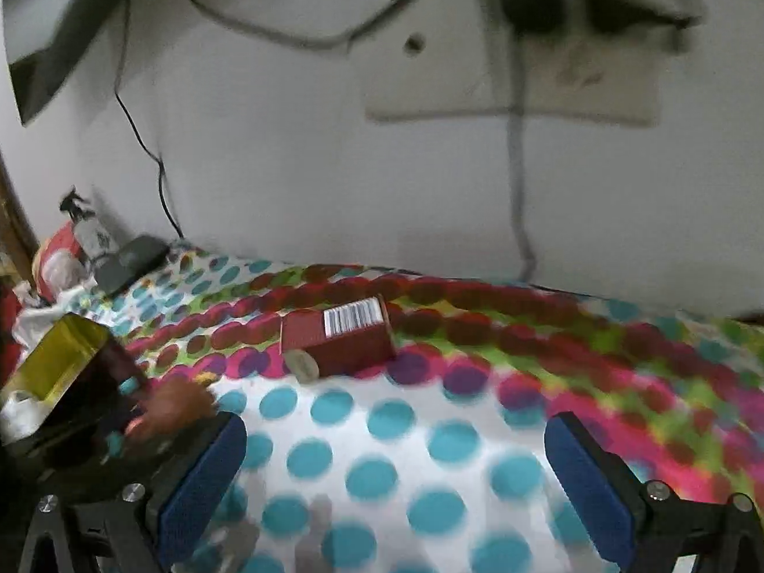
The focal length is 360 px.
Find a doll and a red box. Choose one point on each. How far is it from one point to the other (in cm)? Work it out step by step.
Doll: pixel (176, 402), depth ~ 15.6 cm
Red box: pixel (338, 340), depth ~ 18.9 cm
Offset in the image plane ~ 8.9 cm
Depth offset = 18.9 - 15.6 = 3.3 cm
Straight-line distance = sqrt(offset in the image plane**2 + depth offset**2) = sqrt(8.9**2 + 3.3**2) = 9.5 cm
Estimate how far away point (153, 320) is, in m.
0.299
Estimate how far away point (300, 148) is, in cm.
24.0
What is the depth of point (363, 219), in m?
0.262
